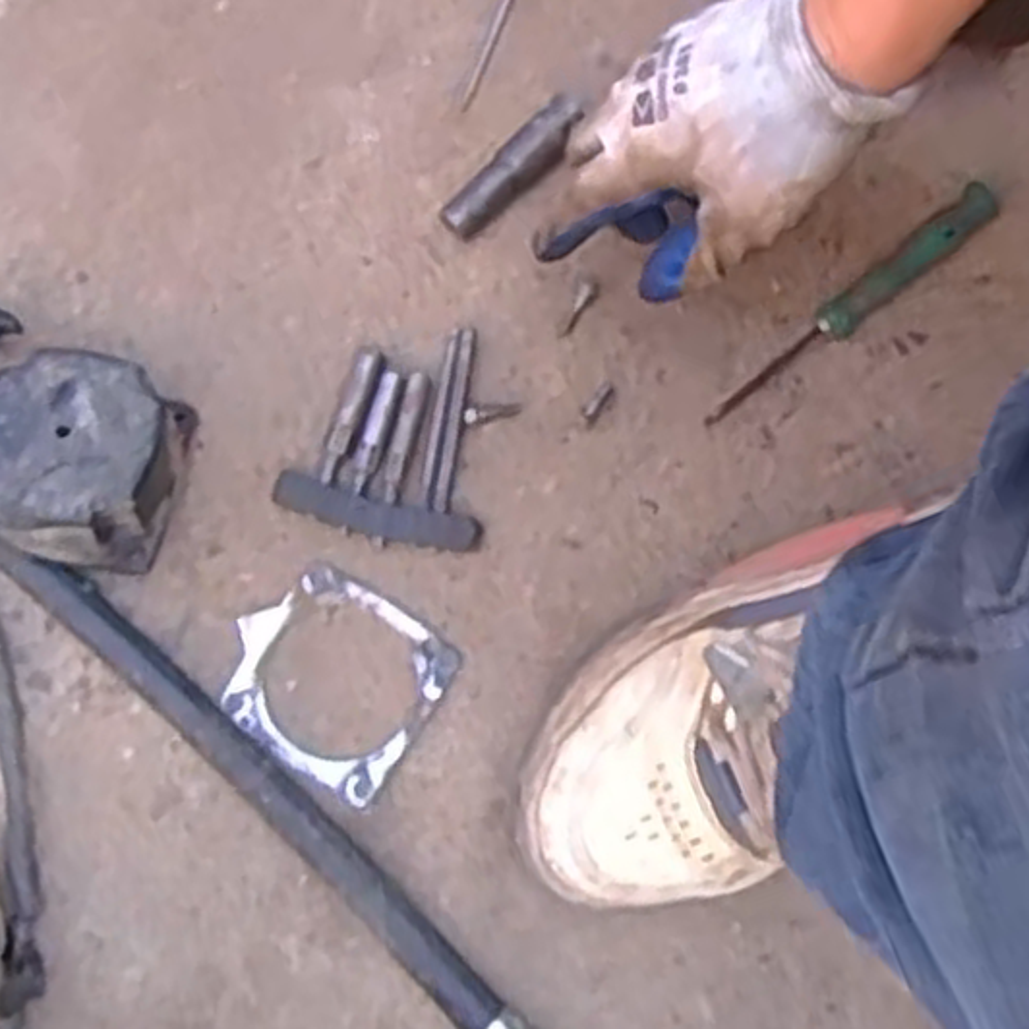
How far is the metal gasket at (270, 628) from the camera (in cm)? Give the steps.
Edge pixels: (239, 617), (418, 735)
Actual span: about 9.3 cm
Span in the image = sqrt((418 - 239)^2 + (735 - 617)^2) = 214 px
Focal length: about 1380 px
Distance from the camera = focal length * actual span / span in the image = 1380 * 9.3 / 214 = 60.0 cm
